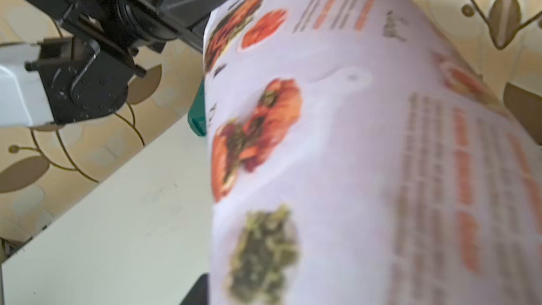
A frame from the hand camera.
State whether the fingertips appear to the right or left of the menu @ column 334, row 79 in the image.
Left

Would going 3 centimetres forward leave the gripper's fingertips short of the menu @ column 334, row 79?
No

